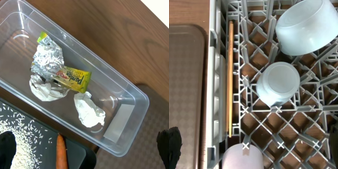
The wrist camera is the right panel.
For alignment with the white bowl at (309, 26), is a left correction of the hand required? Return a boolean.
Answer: False
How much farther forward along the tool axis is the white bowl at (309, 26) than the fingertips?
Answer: 18.0 cm.
